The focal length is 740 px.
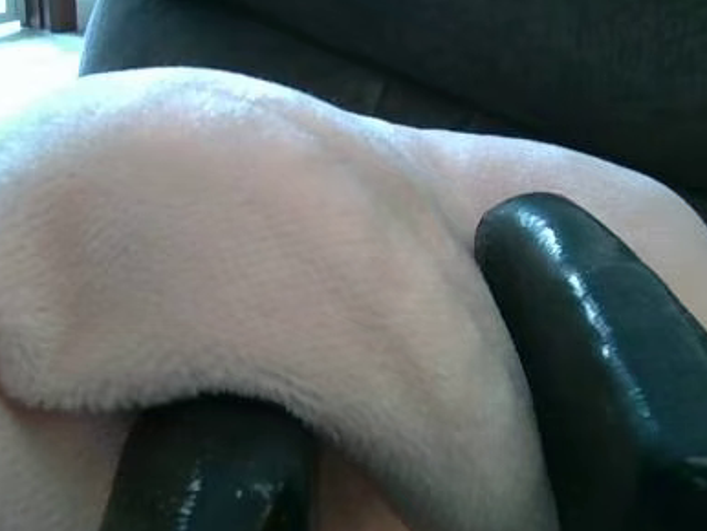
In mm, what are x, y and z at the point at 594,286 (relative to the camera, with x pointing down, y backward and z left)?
(2, -68, -22)

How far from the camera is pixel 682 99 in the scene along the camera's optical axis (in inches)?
15.45

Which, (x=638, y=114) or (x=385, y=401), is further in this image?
(x=638, y=114)

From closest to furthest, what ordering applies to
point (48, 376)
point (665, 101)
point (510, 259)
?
point (48, 376) < point (510, 259) < point (665, 101)

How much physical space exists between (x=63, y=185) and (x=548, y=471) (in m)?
0.050

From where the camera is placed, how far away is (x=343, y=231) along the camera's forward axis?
6.4cm

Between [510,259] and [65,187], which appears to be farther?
[510,259]

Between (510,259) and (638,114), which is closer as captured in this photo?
(510,259)

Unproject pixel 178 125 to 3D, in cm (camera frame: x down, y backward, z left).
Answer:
(-1.2, -6.4, 1.6)

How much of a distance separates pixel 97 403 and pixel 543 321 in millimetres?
41

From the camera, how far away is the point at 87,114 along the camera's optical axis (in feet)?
0.212

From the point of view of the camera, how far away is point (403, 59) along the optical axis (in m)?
0.460

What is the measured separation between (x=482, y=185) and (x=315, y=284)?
0.056m

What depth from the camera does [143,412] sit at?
2.39 inches

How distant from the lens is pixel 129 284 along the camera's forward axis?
5.9cm

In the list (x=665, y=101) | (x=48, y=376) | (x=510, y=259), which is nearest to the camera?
(x=48, y=376)

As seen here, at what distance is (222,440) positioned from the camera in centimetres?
5.6

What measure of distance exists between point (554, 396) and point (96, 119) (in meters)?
0.048

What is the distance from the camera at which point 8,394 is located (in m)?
0.061

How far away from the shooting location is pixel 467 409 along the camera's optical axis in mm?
64

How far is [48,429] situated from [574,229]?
56 mm

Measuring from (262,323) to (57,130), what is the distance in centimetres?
2.5

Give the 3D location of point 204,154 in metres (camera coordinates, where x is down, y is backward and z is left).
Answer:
(-0.010, -0.063, 0.013)
